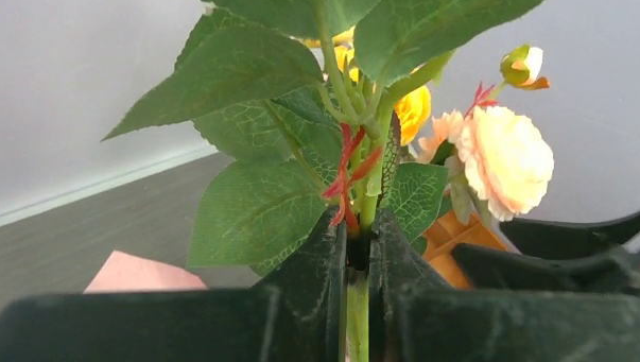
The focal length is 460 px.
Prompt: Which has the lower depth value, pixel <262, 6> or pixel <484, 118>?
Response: Pixel <262, 6>.

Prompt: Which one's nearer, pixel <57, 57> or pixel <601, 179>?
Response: Pixel <57, 57>.

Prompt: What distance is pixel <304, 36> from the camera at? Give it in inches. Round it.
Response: Around 4 inches.

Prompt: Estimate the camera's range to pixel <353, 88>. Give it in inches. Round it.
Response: Around 4 inches.

